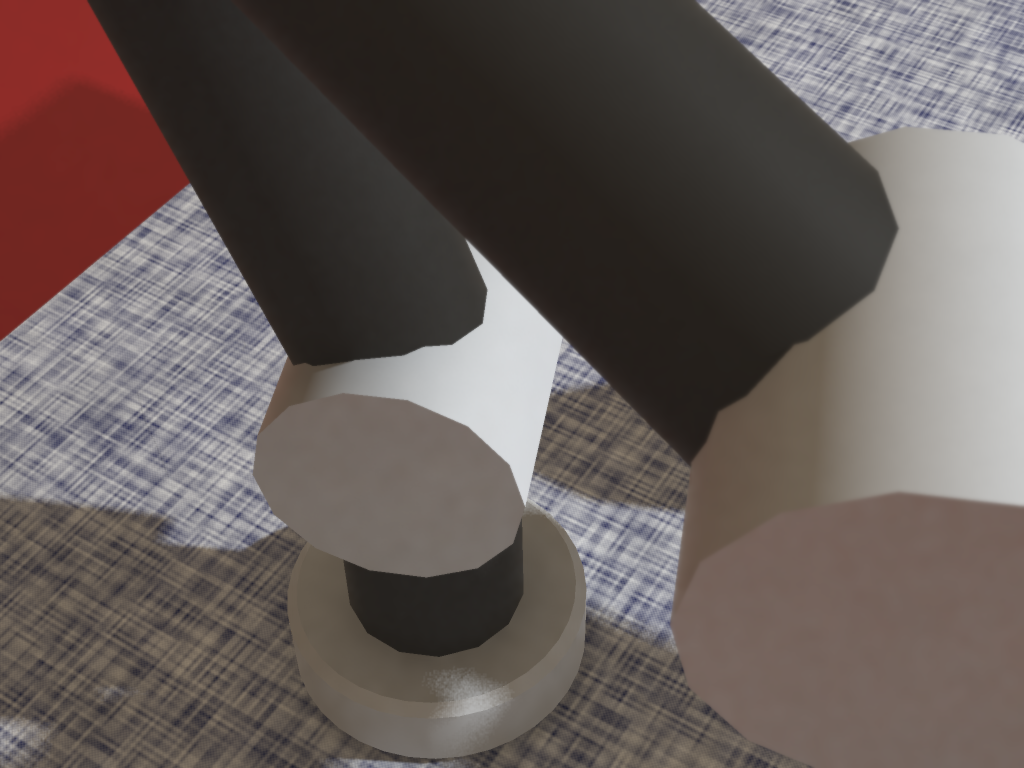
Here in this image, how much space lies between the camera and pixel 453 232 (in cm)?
49.1

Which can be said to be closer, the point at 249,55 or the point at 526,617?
the point at 249,55

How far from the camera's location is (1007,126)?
0.860 meters

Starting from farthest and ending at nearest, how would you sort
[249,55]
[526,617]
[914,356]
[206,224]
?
1. [206,224]
2. [526,617]
3. [249,55]
4. [914,356]

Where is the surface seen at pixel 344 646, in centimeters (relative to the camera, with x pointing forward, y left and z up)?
(59.6, 6.1, -9.6)

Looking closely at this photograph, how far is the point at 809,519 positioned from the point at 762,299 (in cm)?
4.6

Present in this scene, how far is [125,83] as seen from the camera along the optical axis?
192.8 centimetres

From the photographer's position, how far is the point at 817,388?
0.277m

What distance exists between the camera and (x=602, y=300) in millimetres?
303

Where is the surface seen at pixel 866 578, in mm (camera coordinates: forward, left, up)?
(269, -58, -32)

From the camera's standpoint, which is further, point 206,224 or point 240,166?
point 206,224

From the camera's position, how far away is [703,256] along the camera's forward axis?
29.2cm

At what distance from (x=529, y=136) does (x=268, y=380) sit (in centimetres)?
45.5

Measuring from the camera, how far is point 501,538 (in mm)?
513

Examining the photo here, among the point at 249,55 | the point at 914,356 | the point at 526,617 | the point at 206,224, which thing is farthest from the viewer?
the point at 206,224

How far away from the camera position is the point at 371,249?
0.463 m

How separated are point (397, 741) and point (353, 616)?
0.049m

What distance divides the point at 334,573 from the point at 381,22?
34.3 cm

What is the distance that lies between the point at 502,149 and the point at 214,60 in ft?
0.459

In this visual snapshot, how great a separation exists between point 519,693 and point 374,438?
14.2 centimetres

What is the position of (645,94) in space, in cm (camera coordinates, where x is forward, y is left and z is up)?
(29.7, -2.4, 5.3)

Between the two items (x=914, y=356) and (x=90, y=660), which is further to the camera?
(x=90, y=660)

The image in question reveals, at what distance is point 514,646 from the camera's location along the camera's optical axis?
595 mm
